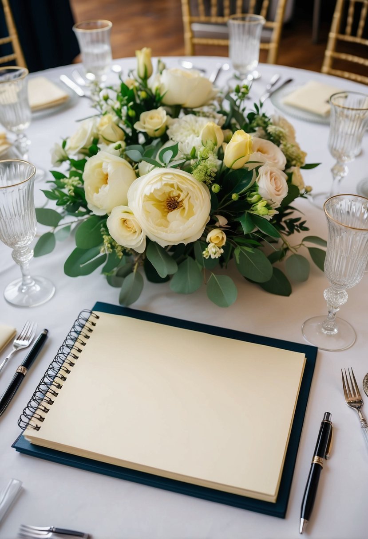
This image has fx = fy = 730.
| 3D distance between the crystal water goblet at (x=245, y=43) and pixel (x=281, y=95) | 5.0 in. |
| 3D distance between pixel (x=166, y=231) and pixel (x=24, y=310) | 10.2 in. |
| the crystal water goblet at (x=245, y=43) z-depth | 56.5 in. |
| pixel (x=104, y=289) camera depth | 41.9 in. |
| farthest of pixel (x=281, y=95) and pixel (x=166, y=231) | Pixel (x=281, y=95). |
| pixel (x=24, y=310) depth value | 41.1 in. |
